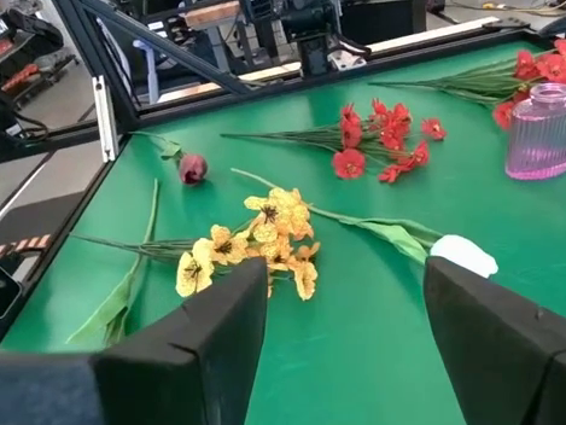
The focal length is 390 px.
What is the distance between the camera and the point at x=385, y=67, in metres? 0.694 m
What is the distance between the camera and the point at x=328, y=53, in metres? 0.686 m
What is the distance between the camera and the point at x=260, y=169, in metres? 0.521 m
